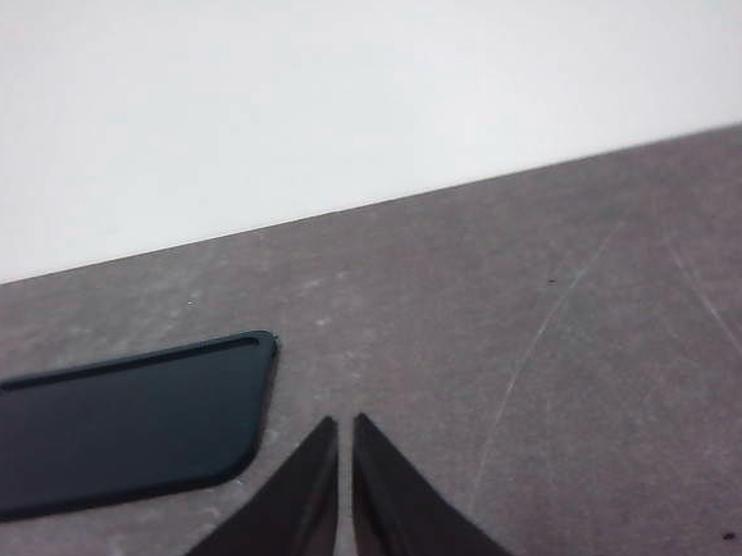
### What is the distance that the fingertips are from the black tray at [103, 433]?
roughly 33.5 cm

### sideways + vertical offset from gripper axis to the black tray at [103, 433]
16.7 cm to the left, then 16.4 cm down

